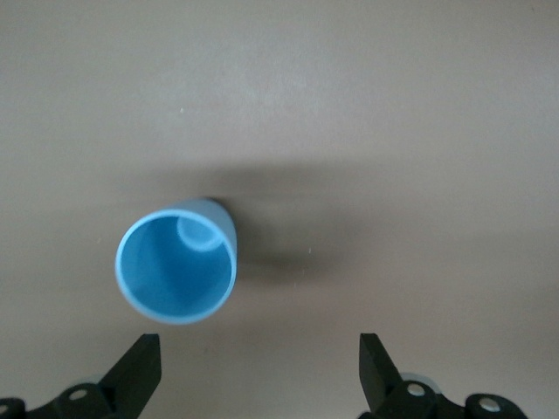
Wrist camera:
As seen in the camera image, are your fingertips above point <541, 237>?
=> No.
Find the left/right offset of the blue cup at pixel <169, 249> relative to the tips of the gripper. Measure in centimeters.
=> Close to 9.0 centimeters left.
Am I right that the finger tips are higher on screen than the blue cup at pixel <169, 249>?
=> No.
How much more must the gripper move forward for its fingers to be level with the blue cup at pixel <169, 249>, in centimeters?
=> About 14.0 centimeters.
